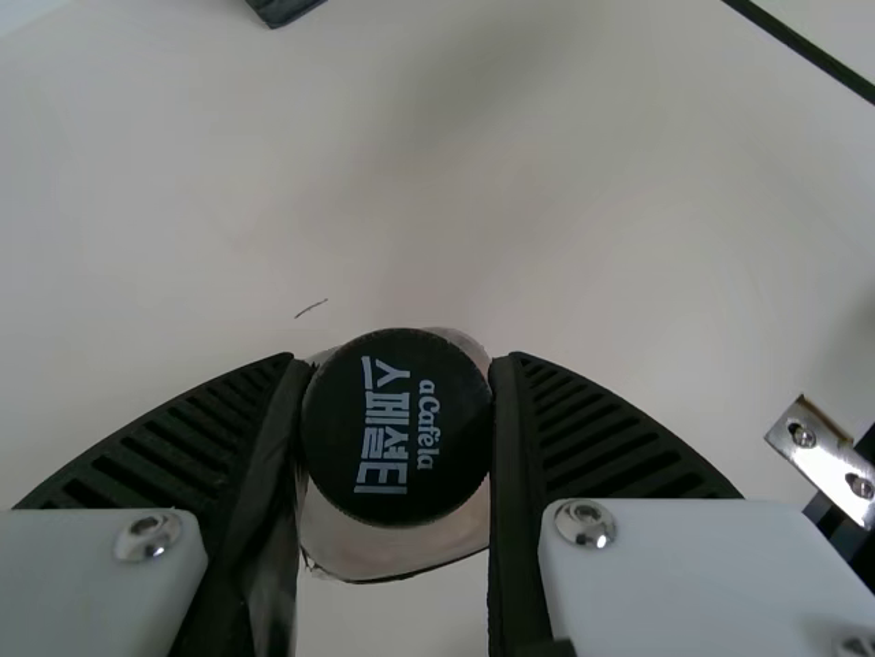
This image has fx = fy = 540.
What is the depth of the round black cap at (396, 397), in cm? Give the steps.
Physical span: about 3.9 cm
Edges: (396, 329), (396, 524)
Span in the image = 524 - 329 = 195 px
Distance from the camera = focal length * physical span / span in the image = 540 * 3.9 / 195 = 10.8 cm
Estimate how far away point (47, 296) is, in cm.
32.9
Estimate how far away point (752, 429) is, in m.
0.31
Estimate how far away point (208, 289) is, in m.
0.33
